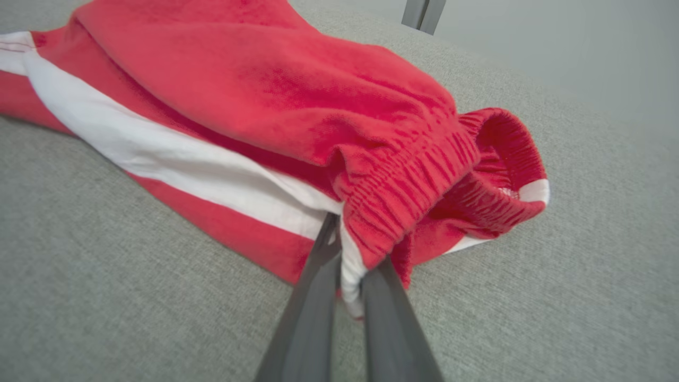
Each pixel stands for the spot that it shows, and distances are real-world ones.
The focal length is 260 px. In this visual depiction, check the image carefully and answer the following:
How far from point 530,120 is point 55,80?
327mm

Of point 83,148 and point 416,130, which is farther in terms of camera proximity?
point 83,148

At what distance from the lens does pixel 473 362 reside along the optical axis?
0.342ft

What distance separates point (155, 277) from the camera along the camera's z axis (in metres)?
0.110

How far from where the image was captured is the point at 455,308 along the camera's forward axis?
115 millimetres

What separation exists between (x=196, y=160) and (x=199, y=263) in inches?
1.84

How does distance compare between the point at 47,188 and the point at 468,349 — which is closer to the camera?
the point at 468,349

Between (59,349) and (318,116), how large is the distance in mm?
135

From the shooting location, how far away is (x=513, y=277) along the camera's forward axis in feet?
0.411

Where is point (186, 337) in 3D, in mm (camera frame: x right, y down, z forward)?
(-60, 58, 100)

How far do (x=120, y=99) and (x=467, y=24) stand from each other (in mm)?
611

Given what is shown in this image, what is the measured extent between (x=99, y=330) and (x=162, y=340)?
0.026m

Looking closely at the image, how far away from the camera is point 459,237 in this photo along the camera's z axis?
12.9 cm

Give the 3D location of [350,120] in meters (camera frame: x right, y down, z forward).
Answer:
(0.004, -0.024, 0.091)

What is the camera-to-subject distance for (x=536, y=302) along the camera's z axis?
12.0cm

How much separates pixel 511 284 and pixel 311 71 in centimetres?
13.4

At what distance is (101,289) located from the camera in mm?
106

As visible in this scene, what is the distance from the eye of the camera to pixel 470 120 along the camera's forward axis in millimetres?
131

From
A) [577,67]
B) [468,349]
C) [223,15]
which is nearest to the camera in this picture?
[468,349]

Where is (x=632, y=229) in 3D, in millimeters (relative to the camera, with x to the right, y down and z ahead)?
(181, 24, 154)

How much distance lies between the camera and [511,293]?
0.121 metres

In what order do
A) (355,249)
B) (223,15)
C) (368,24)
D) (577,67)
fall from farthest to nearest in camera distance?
(577,67)
(368,24)
(223,15)
(355,249)

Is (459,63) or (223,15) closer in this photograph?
(223,15)
